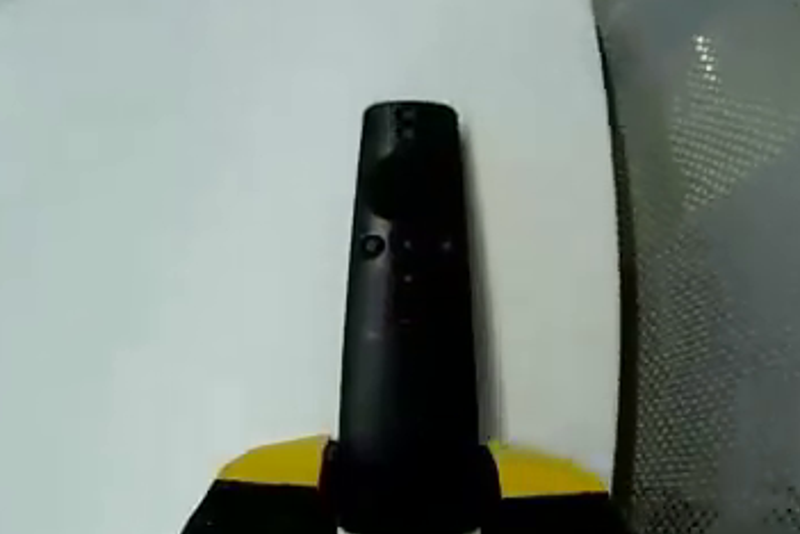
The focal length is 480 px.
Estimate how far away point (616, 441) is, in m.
0.128
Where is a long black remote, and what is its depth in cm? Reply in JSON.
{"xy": [406, 459], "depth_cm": 10.1}
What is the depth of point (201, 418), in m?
0.140
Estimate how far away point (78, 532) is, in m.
0.114
